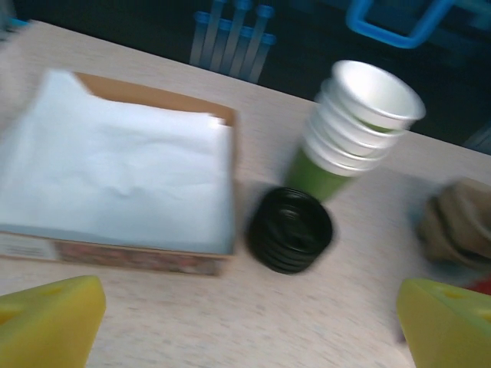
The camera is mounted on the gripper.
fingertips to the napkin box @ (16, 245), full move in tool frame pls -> Left 7.6 in, down 3.3 in, forward 4.8 in
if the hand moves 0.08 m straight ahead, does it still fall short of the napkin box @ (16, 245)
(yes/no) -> Yes
